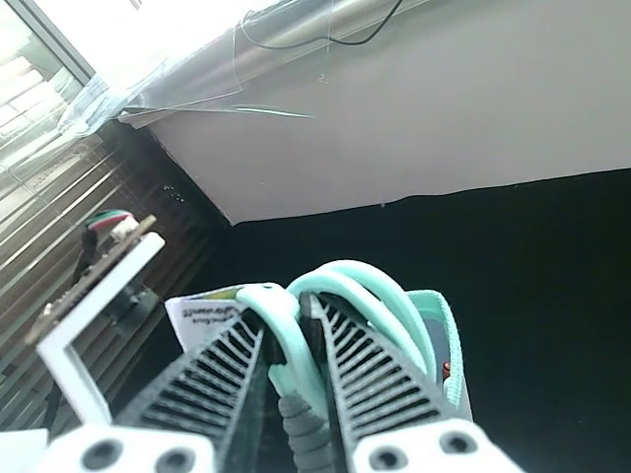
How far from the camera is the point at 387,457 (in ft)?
0.242

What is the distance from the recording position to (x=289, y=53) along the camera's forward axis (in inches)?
16.48

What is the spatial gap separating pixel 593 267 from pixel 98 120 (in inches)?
20.72

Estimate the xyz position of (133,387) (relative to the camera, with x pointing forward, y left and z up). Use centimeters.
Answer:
(64.3, 25.3, -22.6)

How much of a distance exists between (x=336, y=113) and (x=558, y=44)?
211 millimetres

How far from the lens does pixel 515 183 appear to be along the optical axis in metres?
0.482

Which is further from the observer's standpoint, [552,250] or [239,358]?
[552,250]

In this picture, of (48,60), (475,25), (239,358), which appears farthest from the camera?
(48,60)

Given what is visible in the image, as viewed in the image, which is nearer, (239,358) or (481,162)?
(239,358)

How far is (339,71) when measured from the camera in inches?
17.10

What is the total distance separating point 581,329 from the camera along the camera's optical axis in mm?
390

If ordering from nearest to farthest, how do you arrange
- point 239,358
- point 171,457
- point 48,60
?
point 171,457
point 239,358
point 48,60

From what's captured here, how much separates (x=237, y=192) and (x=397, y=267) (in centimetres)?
26.6

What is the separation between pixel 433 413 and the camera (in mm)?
84

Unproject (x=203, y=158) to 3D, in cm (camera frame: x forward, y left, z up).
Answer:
(61.4, 14.7, 9.8)

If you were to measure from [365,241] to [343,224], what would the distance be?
5.2cm

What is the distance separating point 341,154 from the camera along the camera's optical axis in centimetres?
52.5

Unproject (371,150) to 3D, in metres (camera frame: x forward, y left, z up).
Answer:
(0.506, -0.069, 0.090)

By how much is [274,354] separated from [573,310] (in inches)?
14.96

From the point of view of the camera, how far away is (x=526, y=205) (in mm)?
484

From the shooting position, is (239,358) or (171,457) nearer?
(171,457)

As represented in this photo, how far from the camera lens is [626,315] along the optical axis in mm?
378

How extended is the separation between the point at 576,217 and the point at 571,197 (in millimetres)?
26
